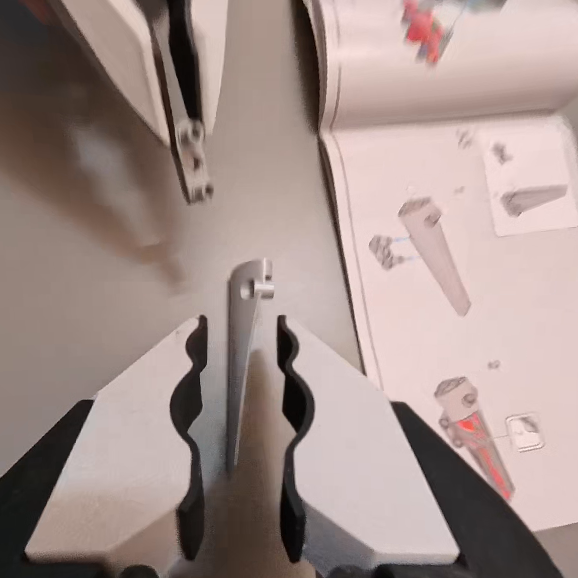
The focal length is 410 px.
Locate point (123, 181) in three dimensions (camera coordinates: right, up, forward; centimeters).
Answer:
(-7.7, 4.6, 18.5)

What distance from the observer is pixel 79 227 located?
17.4 cm

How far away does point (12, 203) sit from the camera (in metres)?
0.17

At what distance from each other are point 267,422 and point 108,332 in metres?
0.08

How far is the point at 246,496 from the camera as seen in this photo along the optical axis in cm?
15.5

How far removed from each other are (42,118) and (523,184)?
230mm

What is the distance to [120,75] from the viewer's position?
0.12 metres

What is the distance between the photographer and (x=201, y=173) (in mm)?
135

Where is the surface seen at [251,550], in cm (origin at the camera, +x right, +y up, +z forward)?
(-1.6, -10.7, 14.9)

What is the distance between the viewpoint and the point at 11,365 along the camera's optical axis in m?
0.15

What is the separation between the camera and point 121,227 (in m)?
0.18

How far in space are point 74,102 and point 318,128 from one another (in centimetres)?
11.4

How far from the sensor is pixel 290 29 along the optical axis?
0.23 m

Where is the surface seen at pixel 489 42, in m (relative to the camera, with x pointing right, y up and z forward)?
(0.086, 0.106, 0.215)

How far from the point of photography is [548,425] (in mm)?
194
